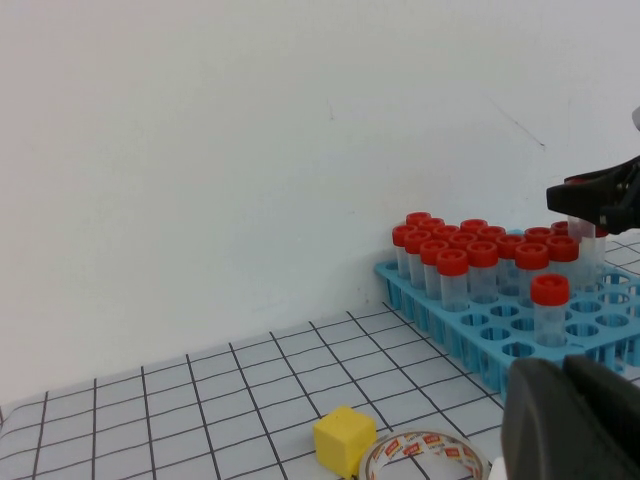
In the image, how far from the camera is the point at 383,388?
0.570 m

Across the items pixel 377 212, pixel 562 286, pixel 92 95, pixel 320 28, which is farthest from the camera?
pixel 377 212

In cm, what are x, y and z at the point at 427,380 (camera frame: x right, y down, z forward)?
(9.9, 12.6, 57.4)

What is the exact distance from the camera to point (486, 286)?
0.603 meters

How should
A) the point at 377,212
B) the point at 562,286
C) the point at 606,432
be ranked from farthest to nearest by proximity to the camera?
the point at 377,212, the point at 562,286, the point at 606,432

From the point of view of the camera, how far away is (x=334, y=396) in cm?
56.5

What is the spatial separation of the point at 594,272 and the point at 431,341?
0.174m

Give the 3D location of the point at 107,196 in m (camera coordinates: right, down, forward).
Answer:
(-0.204, -0.048, 0.582)

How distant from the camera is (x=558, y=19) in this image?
2.347ft

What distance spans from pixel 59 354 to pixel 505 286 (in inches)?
17.79

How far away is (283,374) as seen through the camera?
608 mm

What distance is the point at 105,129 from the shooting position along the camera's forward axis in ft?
1.848

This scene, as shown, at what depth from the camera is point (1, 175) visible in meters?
0.543

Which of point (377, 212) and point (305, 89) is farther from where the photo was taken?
point (377, 212)

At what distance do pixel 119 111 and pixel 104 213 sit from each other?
98 mm

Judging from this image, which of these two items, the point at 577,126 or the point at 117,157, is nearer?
the point at 117,157

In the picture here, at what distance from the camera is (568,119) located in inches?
30.14

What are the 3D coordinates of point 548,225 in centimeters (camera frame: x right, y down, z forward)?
(29.8, -2.8, 80.6)

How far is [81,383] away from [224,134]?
293mm

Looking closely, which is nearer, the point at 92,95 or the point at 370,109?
the point at 92,95

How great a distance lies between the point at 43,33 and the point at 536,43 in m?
0.526

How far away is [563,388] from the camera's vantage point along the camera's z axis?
9.9 cm

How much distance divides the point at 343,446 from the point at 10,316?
34.7cm
